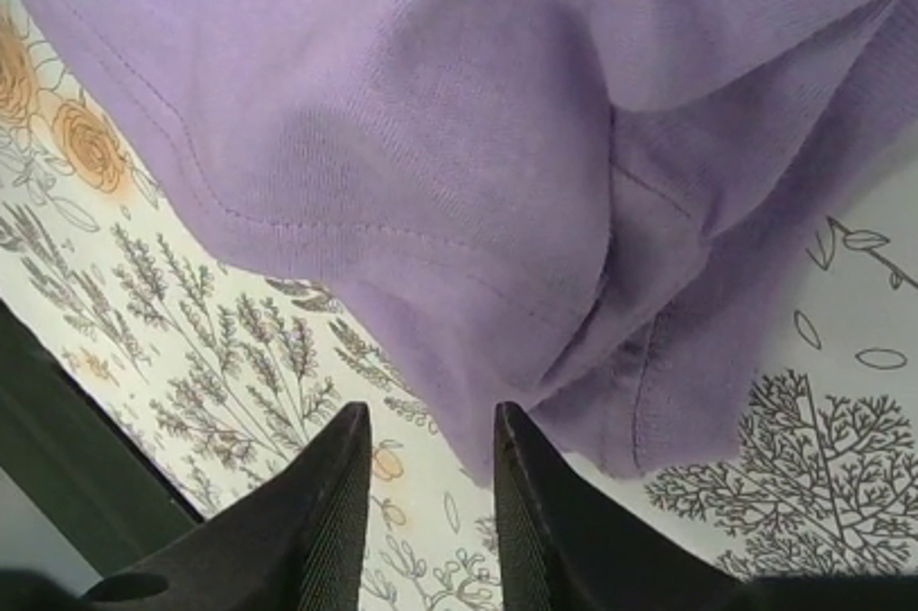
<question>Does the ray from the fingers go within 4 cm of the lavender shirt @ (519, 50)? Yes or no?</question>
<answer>no</answer>
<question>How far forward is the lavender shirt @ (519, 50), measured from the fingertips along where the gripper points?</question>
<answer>Around 2 cm to go.</answer>
